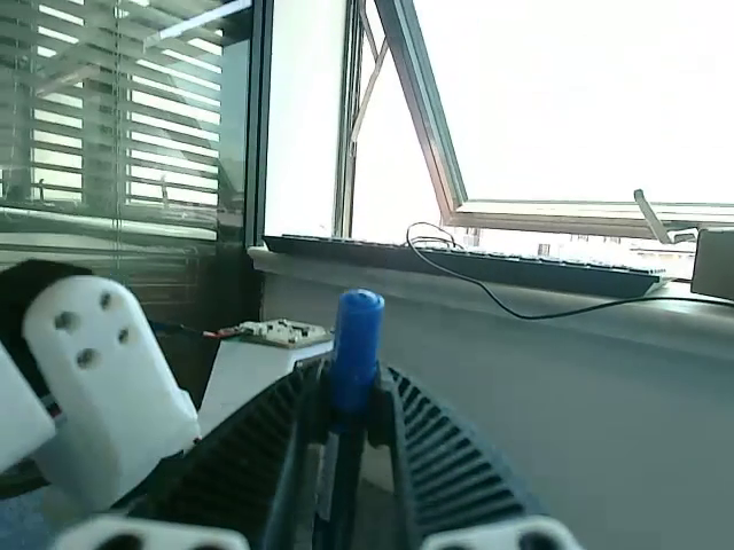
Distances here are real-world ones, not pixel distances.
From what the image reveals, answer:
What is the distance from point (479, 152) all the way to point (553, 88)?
156 mm

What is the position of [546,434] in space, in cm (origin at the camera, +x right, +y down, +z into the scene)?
(15.2, 14.6, 47.7)

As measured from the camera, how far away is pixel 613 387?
0.43 metres

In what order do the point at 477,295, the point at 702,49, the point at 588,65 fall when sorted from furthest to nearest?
1. the point at 588,65
2. the point at 702,49
3. the point at 477,295

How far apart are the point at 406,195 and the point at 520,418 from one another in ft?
1.83

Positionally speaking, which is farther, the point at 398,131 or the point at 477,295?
the point at 398,131

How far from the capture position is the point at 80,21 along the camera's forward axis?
2.216ft

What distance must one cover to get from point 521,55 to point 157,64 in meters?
0.55

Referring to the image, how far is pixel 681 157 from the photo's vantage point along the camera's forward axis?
0.69 meters

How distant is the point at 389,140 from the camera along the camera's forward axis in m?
0.97

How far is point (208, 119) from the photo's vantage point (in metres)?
0.80

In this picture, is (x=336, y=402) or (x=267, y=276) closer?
(x=336, y=402)

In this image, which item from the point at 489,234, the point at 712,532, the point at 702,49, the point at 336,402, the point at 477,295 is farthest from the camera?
the point at 489,234

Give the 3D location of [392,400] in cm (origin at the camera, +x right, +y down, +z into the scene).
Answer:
(0.3, 2.7, 11.3)

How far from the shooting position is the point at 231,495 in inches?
3.26

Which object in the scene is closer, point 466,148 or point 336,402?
point 336,402

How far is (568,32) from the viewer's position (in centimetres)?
77.6

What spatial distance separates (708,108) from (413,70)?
17.13 inches

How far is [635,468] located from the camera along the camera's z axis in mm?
424

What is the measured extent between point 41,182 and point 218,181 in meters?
0.24

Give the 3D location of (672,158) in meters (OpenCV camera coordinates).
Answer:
(0.394, -0.158, 0.702)

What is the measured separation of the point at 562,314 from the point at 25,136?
655mm

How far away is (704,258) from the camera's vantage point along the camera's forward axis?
0.41 m
